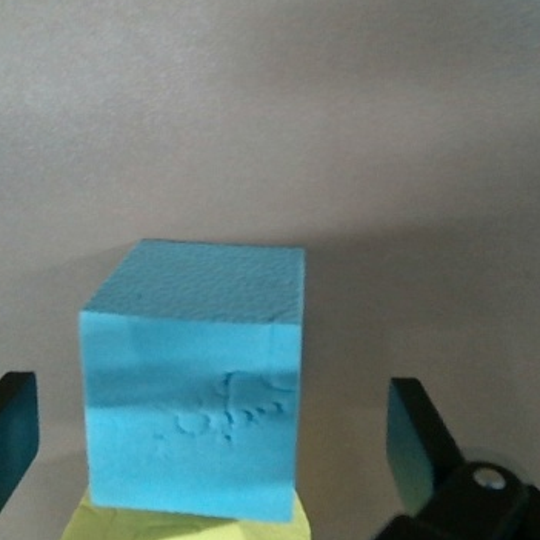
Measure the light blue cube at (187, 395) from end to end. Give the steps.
Physical span ≈ 8.2 cm
Opposite edges: (181, 511), (195, 244)
Span in pixels = sqrt((195 - 181)^2 + (511 - 244)^2) = 267 px
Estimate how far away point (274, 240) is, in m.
0.210
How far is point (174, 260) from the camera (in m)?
0.197
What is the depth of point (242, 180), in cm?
20.6
